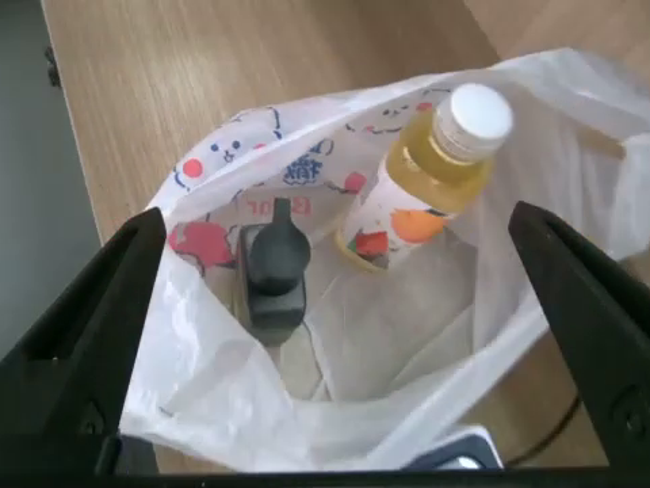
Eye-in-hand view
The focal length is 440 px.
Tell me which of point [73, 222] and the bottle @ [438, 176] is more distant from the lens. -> Point [73, 222].
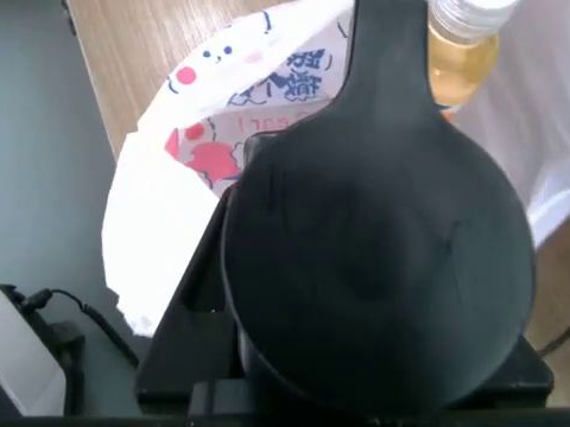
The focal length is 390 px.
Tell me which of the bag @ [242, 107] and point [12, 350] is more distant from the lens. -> Point [12, 350].
